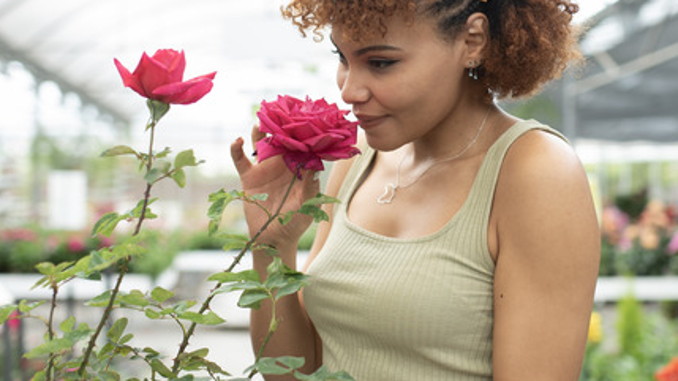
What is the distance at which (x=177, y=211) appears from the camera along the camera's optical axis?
10.1 m

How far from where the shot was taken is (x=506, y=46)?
102 centimetres

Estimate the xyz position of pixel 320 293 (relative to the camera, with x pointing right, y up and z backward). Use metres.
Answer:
(-0.02, -0.12, -1.05)

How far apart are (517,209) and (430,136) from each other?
217mm

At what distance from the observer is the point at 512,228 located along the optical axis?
0.92m

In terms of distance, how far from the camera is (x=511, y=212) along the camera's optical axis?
93 cm

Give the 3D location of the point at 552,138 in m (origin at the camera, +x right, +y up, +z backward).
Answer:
(0.24, 0.06, -0.98)

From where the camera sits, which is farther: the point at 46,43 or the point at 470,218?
the point at 46,43

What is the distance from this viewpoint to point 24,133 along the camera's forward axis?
45.4ft

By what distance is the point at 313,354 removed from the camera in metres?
1.19

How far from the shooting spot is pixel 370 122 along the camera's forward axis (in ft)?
3.22

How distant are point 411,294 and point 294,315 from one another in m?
0.23

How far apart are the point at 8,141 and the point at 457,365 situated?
14.4 metres

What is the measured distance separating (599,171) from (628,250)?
945 cm

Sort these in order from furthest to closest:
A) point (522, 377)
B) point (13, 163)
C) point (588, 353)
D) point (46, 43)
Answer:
point (13, 163), point (46, 43), point (588, 353), point (522, 377)

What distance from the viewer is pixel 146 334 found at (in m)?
3.71

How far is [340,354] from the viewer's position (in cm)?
104

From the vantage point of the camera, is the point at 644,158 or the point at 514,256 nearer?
the point at 514,256

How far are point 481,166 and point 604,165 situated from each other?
17.6 meters

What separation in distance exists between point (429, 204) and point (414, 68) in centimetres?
18

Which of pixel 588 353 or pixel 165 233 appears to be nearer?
pixel 588 353

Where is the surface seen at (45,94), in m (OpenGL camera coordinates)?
(-4.91, 1.61, -14.64)

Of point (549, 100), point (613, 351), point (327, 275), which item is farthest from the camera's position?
point (549, 100)
